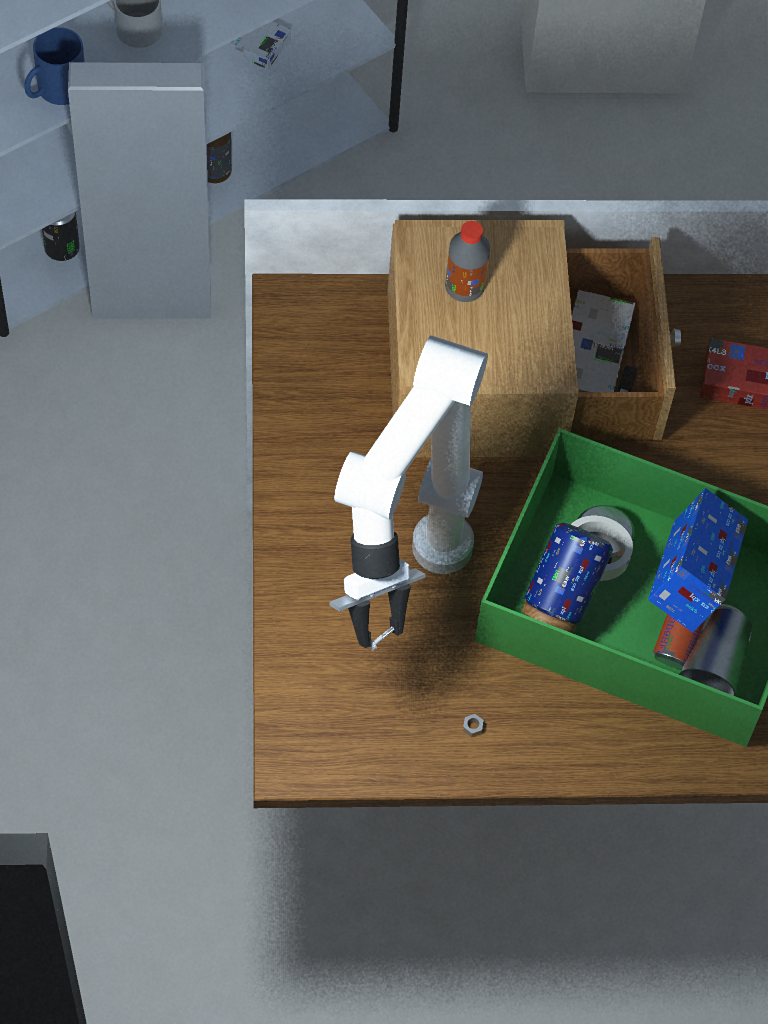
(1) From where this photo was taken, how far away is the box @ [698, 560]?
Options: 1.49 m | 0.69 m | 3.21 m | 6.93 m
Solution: 3.21 m
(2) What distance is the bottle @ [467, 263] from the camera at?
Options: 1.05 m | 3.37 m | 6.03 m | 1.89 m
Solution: 3.37 m
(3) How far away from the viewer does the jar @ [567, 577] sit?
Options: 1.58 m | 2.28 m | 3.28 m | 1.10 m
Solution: 3.28 m
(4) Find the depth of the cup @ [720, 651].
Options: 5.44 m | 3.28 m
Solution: 3.28 m
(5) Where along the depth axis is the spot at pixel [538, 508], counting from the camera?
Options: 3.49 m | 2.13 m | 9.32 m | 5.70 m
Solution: 3.49 m
